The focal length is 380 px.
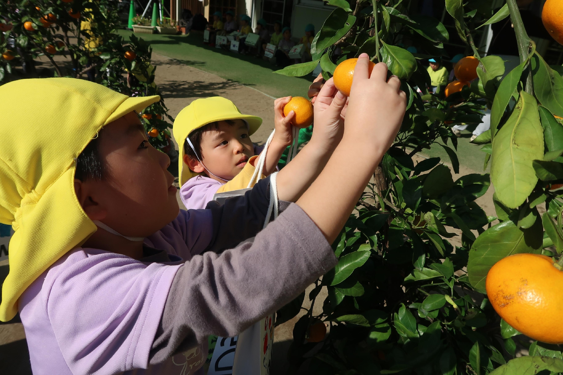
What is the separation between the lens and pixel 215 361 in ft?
4.18

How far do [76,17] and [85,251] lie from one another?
2.99m

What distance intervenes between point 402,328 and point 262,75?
8.77 m

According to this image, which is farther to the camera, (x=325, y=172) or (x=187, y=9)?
(x=187, y=9)

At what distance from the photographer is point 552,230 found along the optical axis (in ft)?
2.06

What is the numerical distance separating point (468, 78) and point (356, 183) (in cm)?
93

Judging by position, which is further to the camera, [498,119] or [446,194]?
[446,194]

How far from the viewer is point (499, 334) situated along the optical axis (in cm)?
130

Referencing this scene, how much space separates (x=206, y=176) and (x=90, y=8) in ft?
7.12

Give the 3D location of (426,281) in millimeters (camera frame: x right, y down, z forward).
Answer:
(481, 311, 1254)

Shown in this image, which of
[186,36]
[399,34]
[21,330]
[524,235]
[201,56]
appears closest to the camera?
[524,235]

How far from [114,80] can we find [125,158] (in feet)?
9.35

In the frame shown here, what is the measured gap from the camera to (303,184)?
1.09m

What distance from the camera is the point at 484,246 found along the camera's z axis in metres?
0.75

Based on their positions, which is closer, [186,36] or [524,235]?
[524,235]

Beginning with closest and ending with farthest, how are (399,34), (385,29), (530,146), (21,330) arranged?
(530,146), (385,29), (399,34), (21,330)

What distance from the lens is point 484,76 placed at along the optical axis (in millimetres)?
782

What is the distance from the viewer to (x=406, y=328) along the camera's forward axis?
1.19 meters

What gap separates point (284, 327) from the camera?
7.21ft

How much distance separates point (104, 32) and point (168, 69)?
583cm

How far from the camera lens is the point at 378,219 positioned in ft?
3.97

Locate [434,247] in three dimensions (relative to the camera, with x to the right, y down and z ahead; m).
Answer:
(0.52, 0.20, 1.28)

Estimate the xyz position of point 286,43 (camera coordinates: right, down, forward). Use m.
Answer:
(0.15, -4.39, 11.53)
